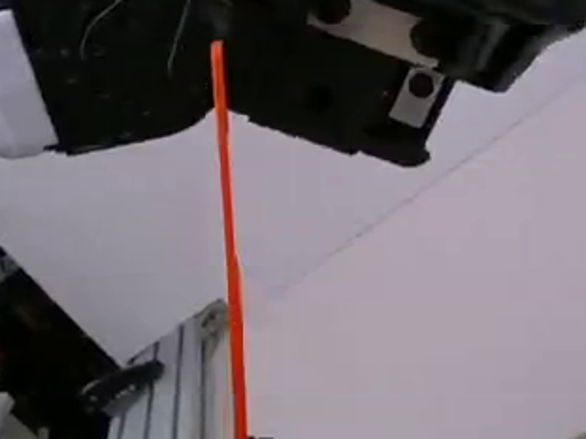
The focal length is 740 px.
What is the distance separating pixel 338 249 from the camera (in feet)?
2.84

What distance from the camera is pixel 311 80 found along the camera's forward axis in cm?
16.1

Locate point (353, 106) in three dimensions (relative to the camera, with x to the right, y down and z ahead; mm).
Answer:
(13, -25, 168)

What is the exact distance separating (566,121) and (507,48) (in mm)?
696

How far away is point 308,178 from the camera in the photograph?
0.83 metres

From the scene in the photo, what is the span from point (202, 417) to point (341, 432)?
170 millimetres

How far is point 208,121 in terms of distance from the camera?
794 mm

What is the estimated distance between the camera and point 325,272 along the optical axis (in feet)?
2.79

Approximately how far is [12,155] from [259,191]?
0.58 metres

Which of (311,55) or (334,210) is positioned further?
(334,210)

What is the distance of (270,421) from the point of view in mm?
697

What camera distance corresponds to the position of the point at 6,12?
0.734 feet

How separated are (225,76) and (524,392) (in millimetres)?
449

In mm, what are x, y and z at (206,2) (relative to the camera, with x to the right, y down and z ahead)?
(-17, -43, 146)

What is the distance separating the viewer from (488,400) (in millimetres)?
551

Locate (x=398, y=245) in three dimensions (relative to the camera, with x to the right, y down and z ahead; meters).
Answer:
(0.110, 0.028, 0.793)

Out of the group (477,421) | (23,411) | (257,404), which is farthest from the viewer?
(23,411)

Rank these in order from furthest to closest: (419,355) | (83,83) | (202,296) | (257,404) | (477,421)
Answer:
(202,296)
(257,404)
(419,355)
(477,421)
(83,83)

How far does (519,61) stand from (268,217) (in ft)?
2.36

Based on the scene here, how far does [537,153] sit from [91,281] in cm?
51.1

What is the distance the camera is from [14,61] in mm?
230

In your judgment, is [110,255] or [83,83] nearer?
[83,83]

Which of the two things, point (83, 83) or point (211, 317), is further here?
point (211, 317)
